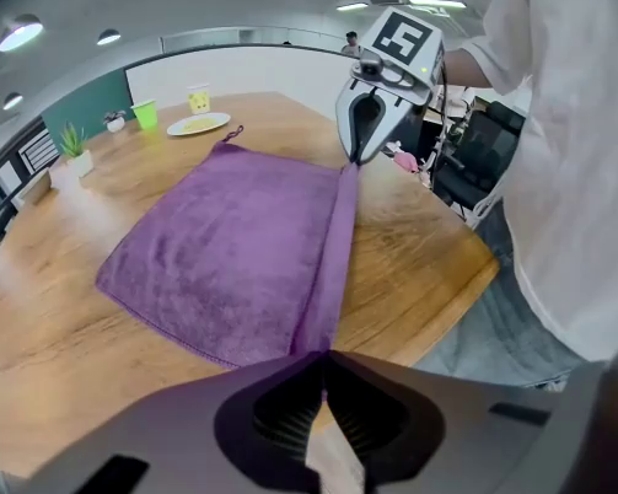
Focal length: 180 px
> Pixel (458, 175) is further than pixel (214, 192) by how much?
Roughly 100.4 centimetres
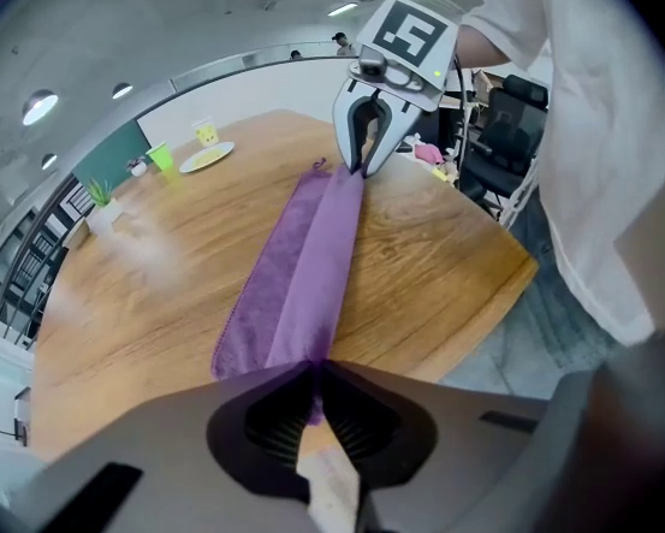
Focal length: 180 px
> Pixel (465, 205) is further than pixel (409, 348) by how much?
Roughly 9.3 centimetres
